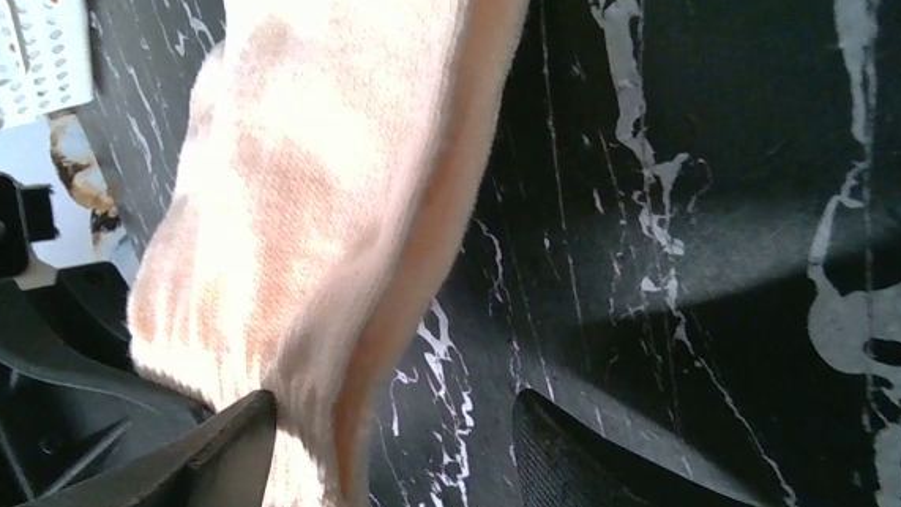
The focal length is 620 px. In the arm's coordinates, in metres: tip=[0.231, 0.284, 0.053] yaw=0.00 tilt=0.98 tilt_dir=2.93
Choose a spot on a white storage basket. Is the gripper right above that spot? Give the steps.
White storage basket: at (2, 0)
Spot straight below the gripper: (394, 404)
Offset right in the image: about -0.365 m
Offset up in the image: about 0.027 m
Image right, in the arm's axes = (cos(yaw), sin(yaw)) = (cos(0.00), sin(0.00)) = (1.000, 0.000)
Image up, in the arm's axes = (-sin(yaw), cos(yaw)) = (0.000, 1.000)
Move = offset right * image right + offset up * image up = -0.365 * (1.000, 0.000) + 0.027 * (0.000, 1.000) = (-0.365, 0.027) m
Target = tip + move = (0.231, 0.284) + (-0.365, 0.027) = (-0.134, 0.311) m
Distance to move = sqrt((-0.365)^2 + 0.027^2) = 0.366 m
Lined up (within 0.02 m)? 0.366 >= 0.02, so no
